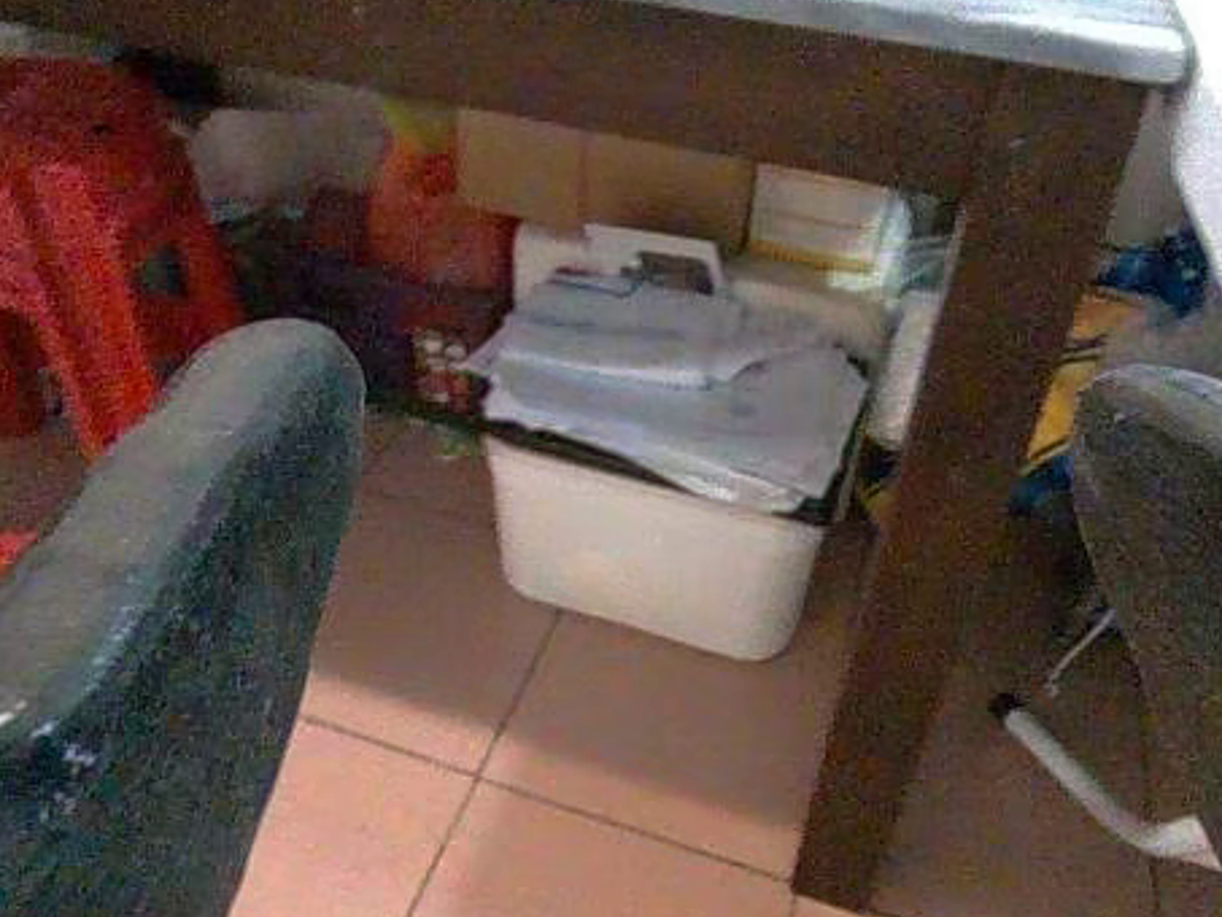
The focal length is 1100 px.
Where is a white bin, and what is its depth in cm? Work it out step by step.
Position in the image: (659, 492)
Opposite edges: (494, 515), (803, 601)
Apparent span = sqrt((803 - 494)^2 + (601 - 515)^2) = 321 px
Real span: about 29.6 cm
Distance = focal length * real span / apparent span = 1100 * 29.6 / 321 = 101.4 cm
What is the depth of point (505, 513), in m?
1.025
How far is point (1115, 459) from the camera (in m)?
0.095
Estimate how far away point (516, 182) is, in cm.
110.4
